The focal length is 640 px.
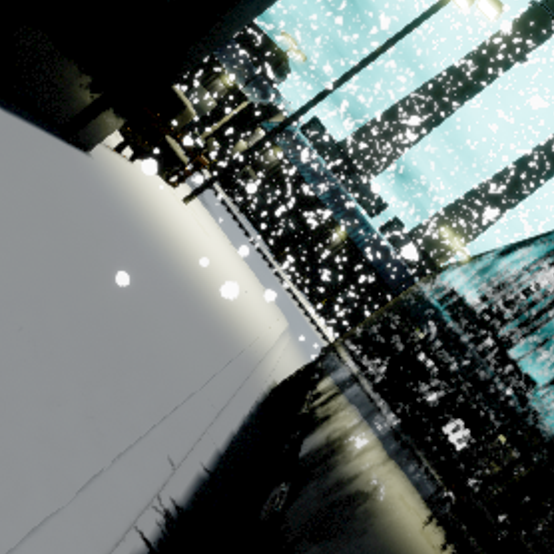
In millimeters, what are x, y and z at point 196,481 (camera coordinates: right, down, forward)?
(-769, 1838, 5899)

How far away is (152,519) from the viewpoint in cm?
465

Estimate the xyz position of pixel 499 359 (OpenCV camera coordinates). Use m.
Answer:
(0.97, 0.36, 3.04)

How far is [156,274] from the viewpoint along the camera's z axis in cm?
894

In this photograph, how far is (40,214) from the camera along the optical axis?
6.05 m

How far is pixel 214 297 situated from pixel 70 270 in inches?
246

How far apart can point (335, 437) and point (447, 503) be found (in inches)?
78.5

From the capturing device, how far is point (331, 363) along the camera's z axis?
8905 millimetres

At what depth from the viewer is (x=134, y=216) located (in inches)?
404

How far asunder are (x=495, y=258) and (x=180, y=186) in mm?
14182

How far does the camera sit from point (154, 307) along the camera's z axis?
7661 millimetres

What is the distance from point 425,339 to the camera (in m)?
5.14

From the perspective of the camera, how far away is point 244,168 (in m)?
58.0

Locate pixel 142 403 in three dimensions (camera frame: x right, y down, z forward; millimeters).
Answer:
(-1150, 1044, 5316)

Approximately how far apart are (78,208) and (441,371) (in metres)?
5.27

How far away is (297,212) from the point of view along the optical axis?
57.6 m

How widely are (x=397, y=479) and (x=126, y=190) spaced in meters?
9.59
